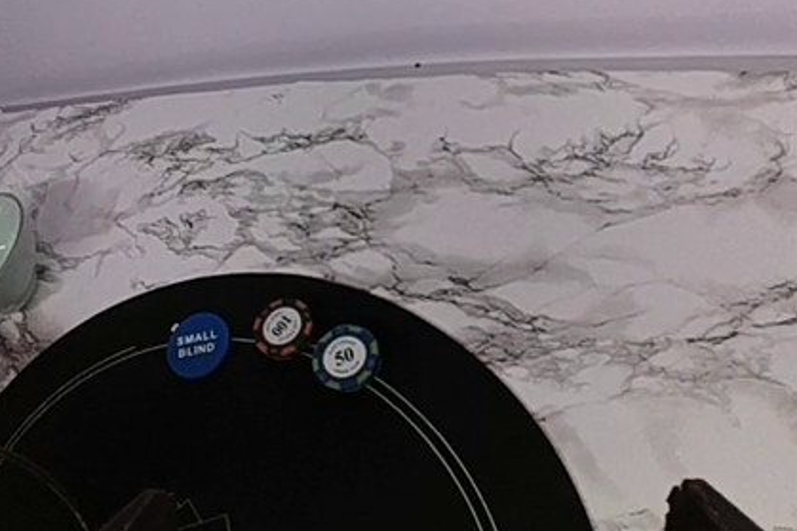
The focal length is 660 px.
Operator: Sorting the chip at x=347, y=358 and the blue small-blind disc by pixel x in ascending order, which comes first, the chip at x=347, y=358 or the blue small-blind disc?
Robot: the blue small-blind disc
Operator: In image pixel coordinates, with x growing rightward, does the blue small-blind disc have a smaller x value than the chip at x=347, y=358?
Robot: yes
